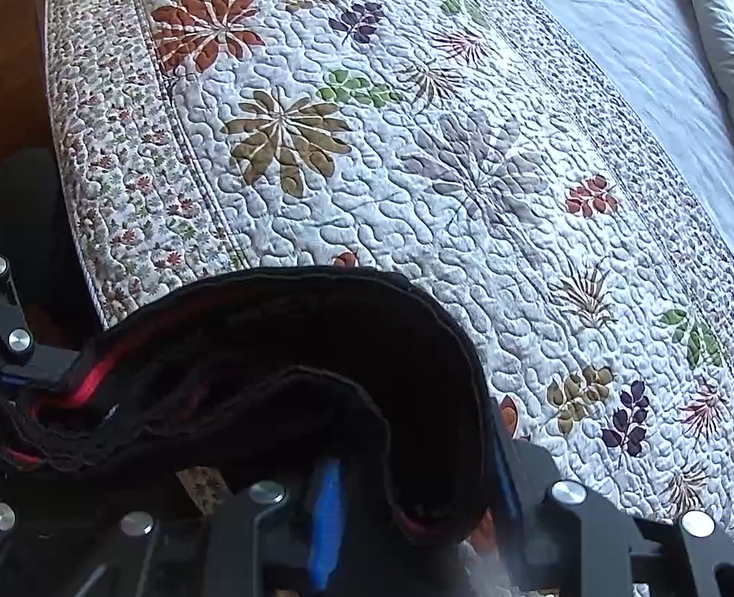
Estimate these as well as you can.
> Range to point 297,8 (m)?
Roughly 0.496 m from the viewpoint.
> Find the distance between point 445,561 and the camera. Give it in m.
Its depth is about 0.351 m.
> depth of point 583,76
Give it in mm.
Depth: 581 mm.
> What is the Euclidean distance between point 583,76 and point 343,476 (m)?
Somewhere around 0.723 m.
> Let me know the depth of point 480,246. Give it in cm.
I'd say 44.7 cm.
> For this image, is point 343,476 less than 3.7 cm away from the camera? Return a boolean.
false
